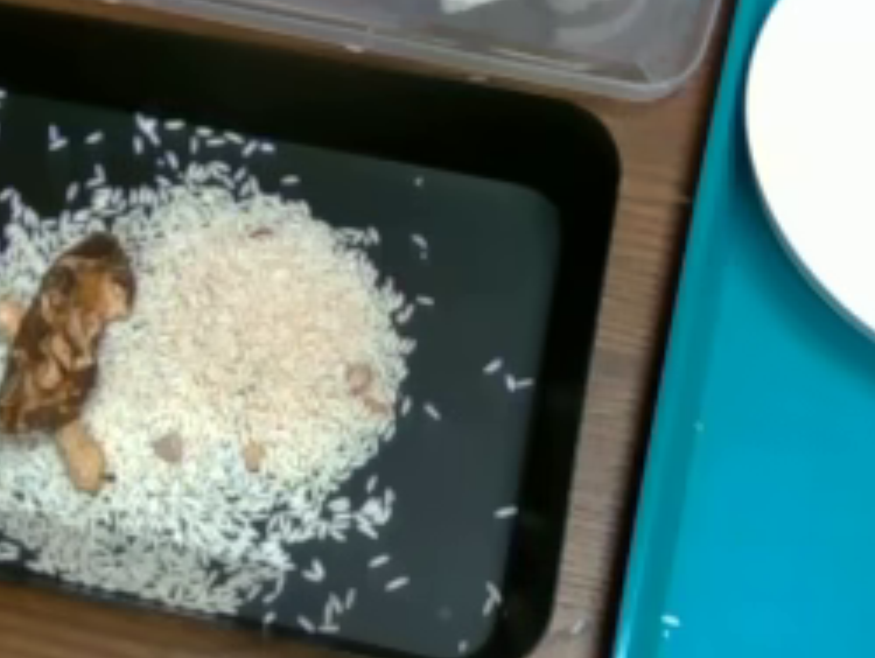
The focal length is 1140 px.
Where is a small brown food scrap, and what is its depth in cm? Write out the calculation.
Location: (89, 288)
Edge pixels: (23, 431), (110, 236)
Size in the image = sqrt((110 - 23)^2 + (431 - 236)^2) = 214 px
Physical size: about 7.1 cm
Distance from the camera = focal length * physical size / size in the image = 1140 * 7.1 / 214 = 37.8 cm
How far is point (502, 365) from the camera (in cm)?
37.3
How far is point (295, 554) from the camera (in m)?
0.356
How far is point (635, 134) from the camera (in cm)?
39.7
